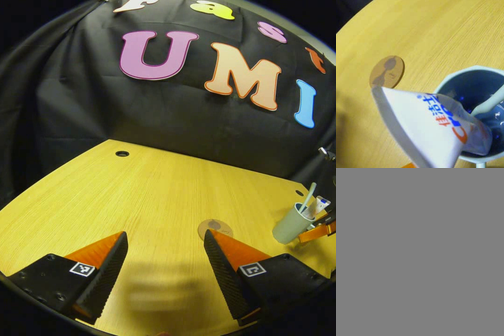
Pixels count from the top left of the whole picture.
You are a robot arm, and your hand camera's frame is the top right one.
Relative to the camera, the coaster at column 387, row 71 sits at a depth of 28 cm.
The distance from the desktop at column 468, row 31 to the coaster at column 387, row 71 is 17 cm.
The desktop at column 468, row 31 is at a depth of 24 cm.
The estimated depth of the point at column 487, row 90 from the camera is 12 cm.
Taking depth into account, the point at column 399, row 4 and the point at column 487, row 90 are 43 cm apart.
